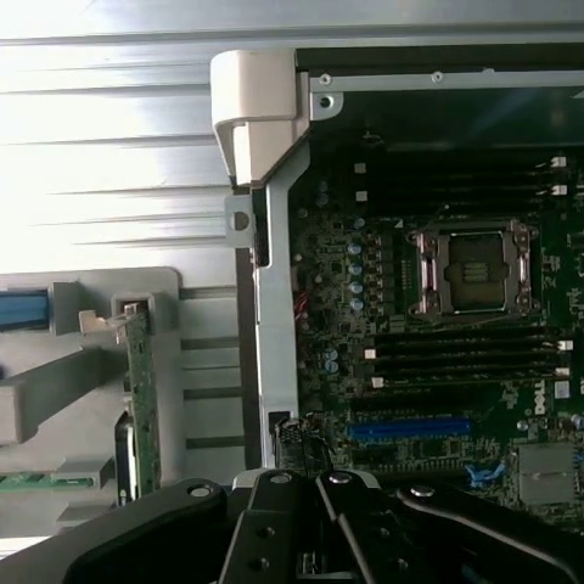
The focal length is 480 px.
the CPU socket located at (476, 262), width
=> Somewhere near 8.5 cm.
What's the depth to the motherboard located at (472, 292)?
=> Maybe 36.1 cm.
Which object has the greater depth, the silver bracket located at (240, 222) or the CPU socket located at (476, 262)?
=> I'd go with the CPU socket.
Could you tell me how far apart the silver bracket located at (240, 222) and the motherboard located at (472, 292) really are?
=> That's roughly 21.6 cm.
